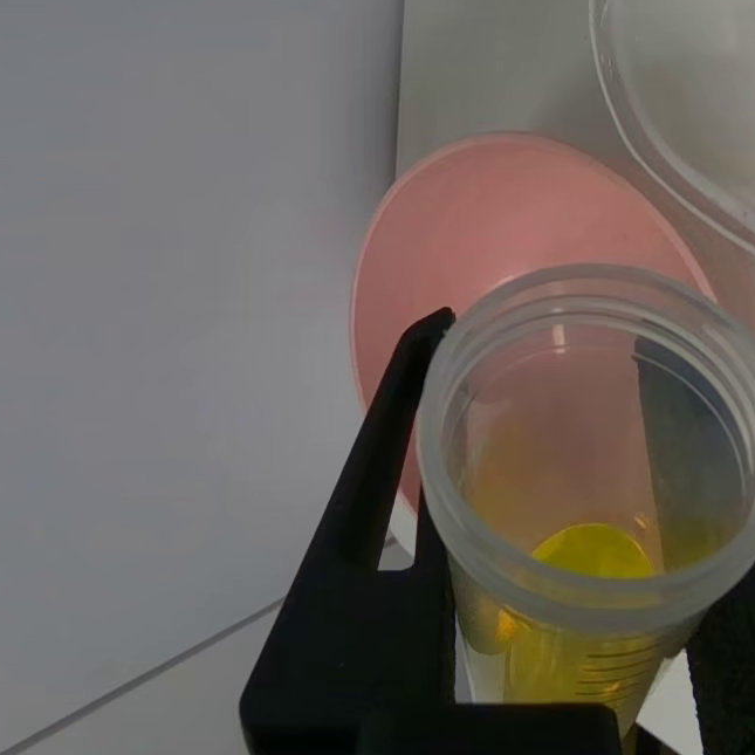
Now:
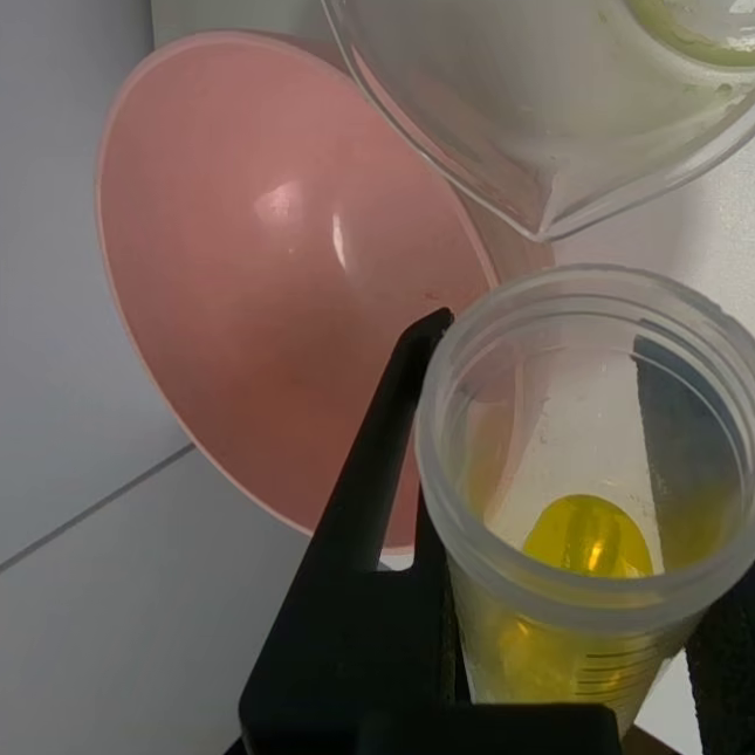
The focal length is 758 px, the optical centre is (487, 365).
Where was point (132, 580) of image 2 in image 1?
hidden
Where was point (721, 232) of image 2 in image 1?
out of view
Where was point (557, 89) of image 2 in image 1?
out of view
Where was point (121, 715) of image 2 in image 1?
out of view
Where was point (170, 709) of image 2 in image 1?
out of view
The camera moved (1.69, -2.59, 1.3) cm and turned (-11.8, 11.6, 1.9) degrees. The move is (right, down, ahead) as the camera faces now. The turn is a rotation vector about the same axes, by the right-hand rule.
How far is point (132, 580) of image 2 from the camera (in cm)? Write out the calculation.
In image 1: hidden, so can't triangulate
Estimated depth ≈ 41.7 cm
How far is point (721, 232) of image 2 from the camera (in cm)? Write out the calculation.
In image 1: out of view, so can't triangulate
Estimated depth ≈ 21.4 cm
